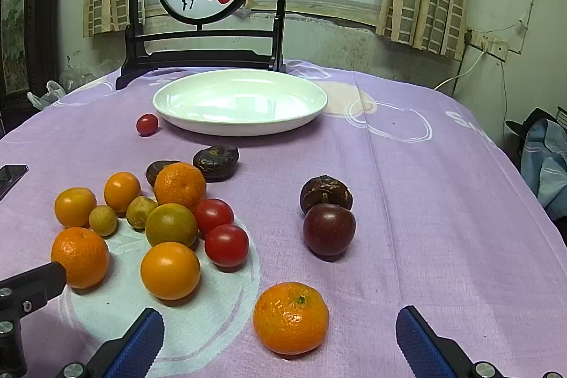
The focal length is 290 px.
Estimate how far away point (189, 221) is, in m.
0.194
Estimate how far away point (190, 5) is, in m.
0.451
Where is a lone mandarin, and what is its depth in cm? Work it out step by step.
Position in the image: (290, 318)
Opposite edges: (253, 318), (329, 318)
Span in pixels = 329 - 253 = 76 px
Physical span ≈ 4.2 cm
Distance from the camera = focal length · physical span / span in pixels = 290 · 4.2 / 76 = 16.0 cm
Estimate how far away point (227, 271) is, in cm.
20.1
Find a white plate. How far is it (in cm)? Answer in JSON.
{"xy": [204, 122], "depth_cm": 29.7}
